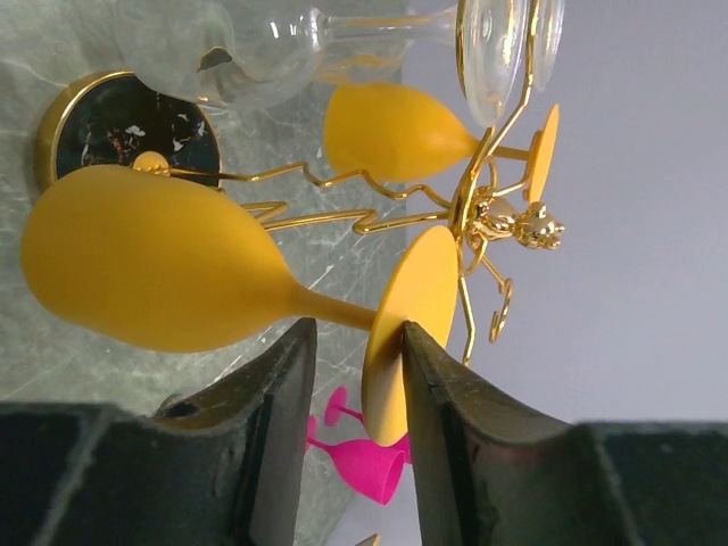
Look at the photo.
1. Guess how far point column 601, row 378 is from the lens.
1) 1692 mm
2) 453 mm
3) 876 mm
3)
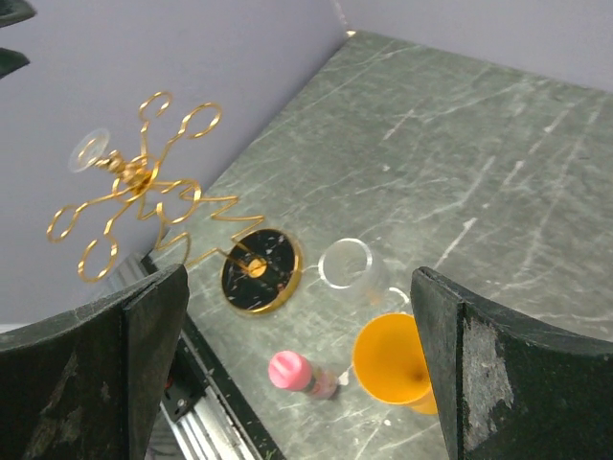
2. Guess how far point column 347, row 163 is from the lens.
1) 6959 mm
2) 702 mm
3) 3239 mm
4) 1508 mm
2)
